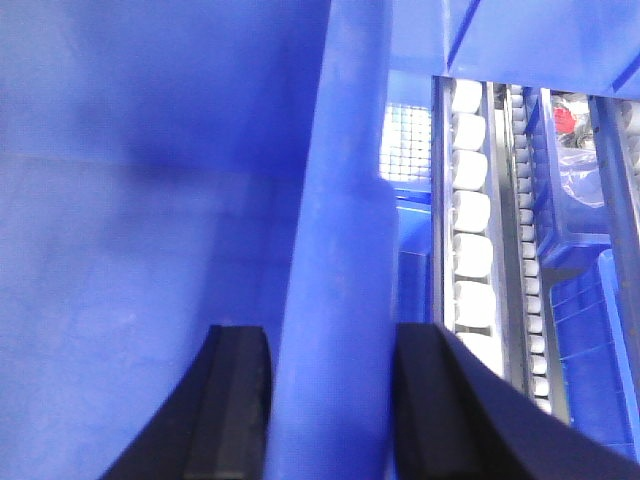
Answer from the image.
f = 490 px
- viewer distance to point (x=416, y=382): 9.3 cm
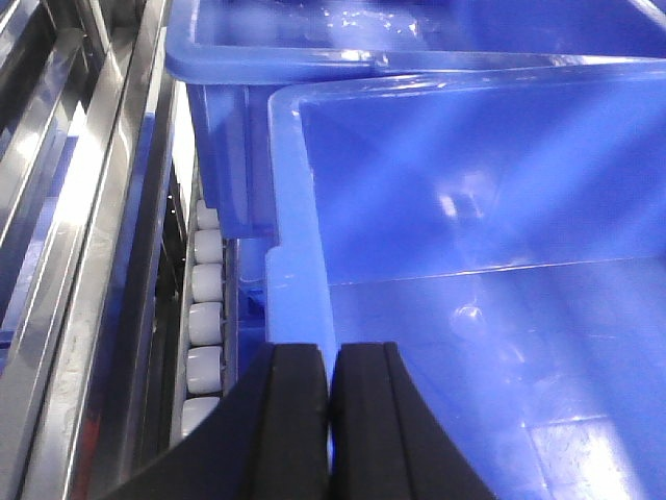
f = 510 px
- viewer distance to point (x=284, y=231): 21.8 cm
